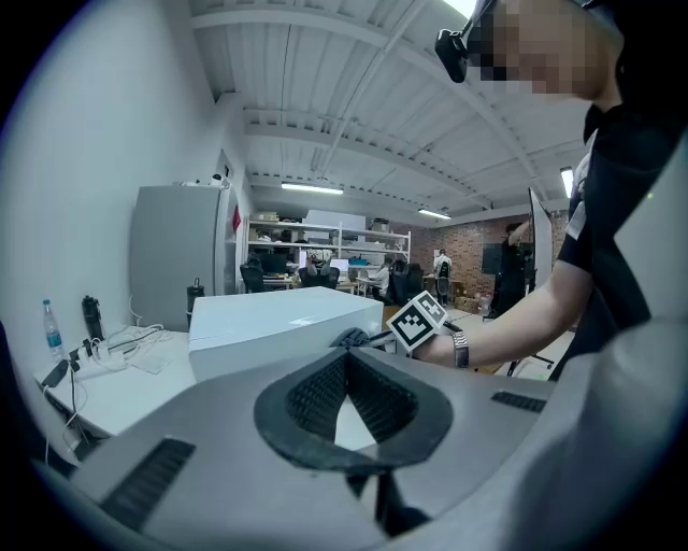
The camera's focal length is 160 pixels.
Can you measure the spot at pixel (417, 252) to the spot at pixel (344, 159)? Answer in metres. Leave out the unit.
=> 4.51
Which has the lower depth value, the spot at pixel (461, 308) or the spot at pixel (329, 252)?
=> spot at pixel (329, 252)
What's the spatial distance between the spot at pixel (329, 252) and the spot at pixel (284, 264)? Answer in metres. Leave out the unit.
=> 1.44
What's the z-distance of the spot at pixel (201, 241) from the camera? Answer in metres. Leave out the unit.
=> 0.65
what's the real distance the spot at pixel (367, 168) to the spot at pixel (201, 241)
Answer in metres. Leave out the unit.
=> 3.02
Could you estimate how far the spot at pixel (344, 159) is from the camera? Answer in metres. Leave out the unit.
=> 2.56
